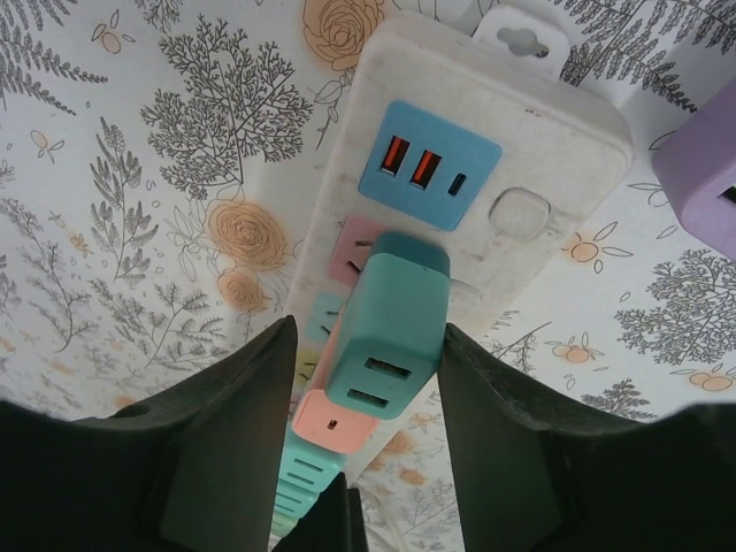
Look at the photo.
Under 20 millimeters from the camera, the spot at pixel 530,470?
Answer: No.
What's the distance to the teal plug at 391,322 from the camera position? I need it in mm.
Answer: 125
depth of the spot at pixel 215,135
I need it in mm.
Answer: 181
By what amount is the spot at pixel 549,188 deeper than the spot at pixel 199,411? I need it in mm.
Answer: 53
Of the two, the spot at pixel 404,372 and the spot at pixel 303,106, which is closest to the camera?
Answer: spot at pixel 404,372
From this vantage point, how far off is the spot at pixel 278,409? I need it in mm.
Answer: 121
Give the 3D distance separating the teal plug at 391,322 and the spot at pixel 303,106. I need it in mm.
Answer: 89
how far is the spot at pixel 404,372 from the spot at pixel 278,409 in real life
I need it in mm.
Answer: 36
